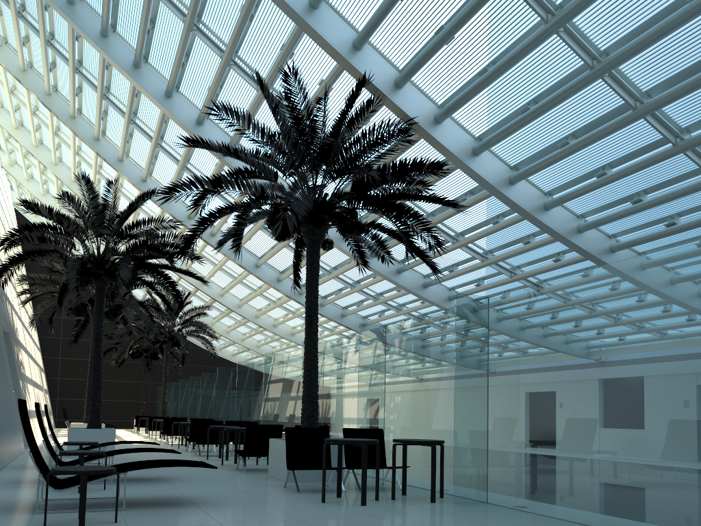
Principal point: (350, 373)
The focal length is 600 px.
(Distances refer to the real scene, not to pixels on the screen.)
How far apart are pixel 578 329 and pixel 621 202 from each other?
21.9 ft

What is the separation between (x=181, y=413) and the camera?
2813 centimetres

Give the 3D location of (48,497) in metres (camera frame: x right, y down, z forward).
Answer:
(-3.61, 1.48, 7.15)

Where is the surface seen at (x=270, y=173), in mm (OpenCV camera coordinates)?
(-1341, -3340, 9947)

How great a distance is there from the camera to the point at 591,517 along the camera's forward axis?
6040mm

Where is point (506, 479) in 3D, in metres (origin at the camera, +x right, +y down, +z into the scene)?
(1.89, 1.28, 7.25)

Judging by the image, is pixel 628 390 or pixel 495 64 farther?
pixel 495 64

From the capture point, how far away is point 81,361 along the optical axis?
120 ft

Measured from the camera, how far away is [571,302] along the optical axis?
21.1 ft

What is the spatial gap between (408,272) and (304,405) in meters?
8.64

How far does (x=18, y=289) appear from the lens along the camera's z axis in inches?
986

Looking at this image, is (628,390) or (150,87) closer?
(628,390)

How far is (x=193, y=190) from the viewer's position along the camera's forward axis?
9.66 m

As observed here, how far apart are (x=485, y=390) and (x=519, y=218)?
253 inches

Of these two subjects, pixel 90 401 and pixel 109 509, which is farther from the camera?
pixel 90 401

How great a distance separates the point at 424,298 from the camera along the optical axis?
17.9 meters

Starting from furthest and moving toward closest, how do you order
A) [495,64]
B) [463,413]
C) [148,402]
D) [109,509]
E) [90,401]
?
[148,402] → [90,401] → [495,64] → [463,413] → [109,509]

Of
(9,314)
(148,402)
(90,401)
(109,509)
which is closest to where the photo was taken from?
(109,509)

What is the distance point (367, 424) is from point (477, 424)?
9.33ft

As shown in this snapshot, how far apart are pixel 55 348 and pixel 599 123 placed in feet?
112

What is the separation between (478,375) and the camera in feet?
25.0

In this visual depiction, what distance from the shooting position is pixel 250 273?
72.7 feet

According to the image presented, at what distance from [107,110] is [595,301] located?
1769 centimetres
